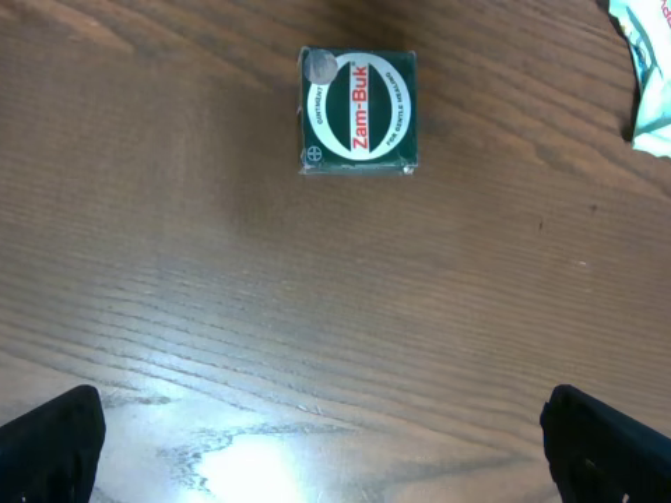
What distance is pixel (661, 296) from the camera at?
30.4 cm.
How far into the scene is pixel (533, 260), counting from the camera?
28.7 cm.
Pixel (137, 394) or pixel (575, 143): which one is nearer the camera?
Pixel (137, 394).
